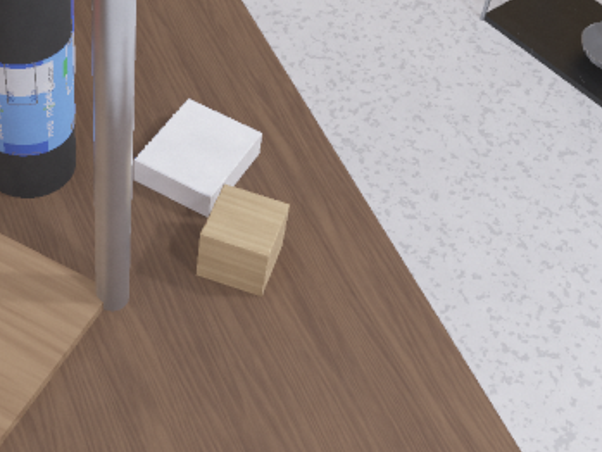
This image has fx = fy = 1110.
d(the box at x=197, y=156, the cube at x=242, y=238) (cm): 9
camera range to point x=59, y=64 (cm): 62
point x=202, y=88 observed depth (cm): 77
